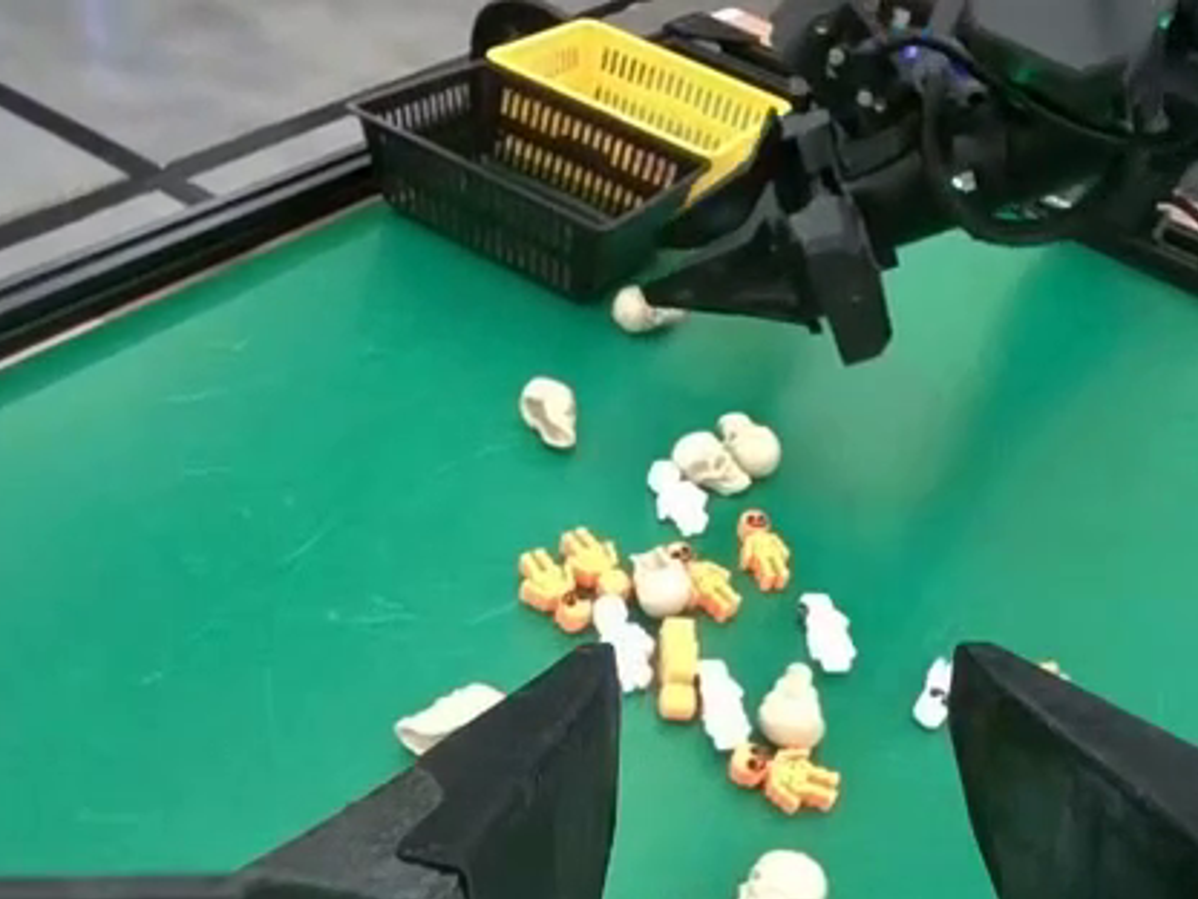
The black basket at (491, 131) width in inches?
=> 6.3
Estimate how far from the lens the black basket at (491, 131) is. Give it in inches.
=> 21.0
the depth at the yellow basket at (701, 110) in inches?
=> 22.7
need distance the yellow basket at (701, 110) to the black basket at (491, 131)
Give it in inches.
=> 5.2
